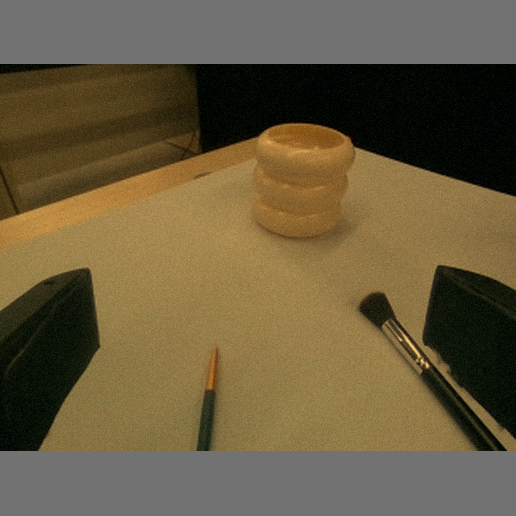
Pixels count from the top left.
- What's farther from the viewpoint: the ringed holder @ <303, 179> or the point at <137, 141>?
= point at <137, 141>
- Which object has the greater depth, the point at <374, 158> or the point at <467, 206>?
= point at <374, 158>
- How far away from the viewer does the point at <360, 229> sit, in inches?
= 16.5
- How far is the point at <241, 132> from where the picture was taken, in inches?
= 52.9
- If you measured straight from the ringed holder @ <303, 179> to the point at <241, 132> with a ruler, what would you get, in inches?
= 42.7
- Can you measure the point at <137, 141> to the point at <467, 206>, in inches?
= 59.5
